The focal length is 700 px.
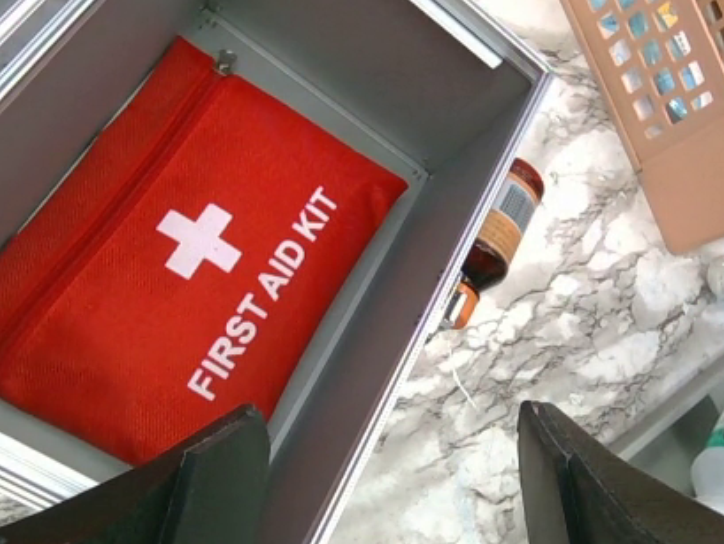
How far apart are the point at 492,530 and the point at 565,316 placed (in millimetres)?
140

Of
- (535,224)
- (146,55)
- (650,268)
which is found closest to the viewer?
(146,55)

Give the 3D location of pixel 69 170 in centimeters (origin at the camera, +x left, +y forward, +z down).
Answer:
(13.1, 33.0, -4.5)

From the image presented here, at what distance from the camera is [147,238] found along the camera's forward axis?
0.31m

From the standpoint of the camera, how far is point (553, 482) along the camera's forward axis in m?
0.11

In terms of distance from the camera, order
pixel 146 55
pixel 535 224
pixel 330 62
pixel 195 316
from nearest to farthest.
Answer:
pixel 195 316, pixel 146 55, pixel 330 62, pixel 535 224

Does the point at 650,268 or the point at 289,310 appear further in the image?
the point at 650,268

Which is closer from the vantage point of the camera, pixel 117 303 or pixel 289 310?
pixel 117 303

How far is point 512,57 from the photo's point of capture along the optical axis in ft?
1.02

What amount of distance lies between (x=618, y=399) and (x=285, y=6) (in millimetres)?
296

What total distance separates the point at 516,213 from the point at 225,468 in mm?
291

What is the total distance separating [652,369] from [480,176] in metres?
0.22

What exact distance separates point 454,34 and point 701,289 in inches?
11.37

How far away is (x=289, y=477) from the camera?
0.28 meters

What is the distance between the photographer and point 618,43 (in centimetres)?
46.9

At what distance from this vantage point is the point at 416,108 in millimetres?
367

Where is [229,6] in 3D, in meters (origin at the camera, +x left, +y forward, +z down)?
(0.067, 0.375, -0.135)

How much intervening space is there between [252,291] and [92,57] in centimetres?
11.0

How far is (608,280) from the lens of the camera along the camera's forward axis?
17.52 inches

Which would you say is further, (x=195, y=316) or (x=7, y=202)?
(x=195, y=316)

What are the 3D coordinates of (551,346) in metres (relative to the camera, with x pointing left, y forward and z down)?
(-0.116, 0.414, 0.045)

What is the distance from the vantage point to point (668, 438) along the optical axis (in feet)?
1.35

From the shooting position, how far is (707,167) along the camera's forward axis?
0.43 metres
